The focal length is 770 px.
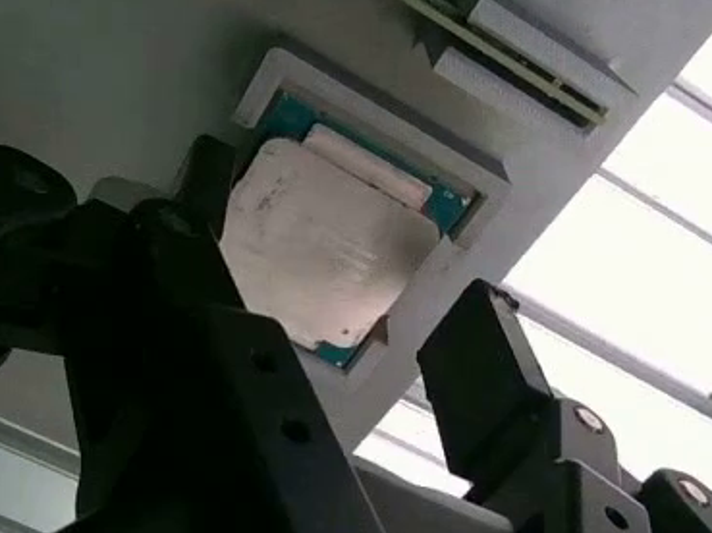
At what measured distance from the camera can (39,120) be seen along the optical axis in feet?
0.540

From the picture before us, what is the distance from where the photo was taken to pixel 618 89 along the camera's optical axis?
139mm

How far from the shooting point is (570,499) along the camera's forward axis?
3.75 inches

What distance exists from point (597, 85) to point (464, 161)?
1.23 inches

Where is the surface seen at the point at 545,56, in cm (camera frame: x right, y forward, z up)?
(3.3, 13.7, 3.7)

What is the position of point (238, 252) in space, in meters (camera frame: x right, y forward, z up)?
(-0.026, 0.166, 0.003)

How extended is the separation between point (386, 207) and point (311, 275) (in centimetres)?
2.3

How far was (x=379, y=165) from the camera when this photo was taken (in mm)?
159

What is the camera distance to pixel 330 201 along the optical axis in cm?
16.0

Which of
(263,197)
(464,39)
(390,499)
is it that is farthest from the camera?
(263,197)

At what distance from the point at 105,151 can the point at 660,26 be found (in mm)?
119

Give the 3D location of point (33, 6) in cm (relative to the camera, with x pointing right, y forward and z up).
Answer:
(-6.6, 15.3, 5.3)

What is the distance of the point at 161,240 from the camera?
10.8cm

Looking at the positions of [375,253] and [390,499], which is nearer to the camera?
[390,499]

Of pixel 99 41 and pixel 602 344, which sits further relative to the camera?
pixel 602 344

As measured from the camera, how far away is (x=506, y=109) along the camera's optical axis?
14.2 centimetres

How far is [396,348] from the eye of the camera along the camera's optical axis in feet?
0.641

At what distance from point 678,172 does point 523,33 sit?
2.62 inches

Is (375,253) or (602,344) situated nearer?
(375,253)

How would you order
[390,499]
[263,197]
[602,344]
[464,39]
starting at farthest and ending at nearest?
[602,344]
[263,197]
[464,39]
[390,499]

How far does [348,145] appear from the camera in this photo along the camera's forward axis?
0.512ft

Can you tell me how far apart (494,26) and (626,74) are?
0.138 ft
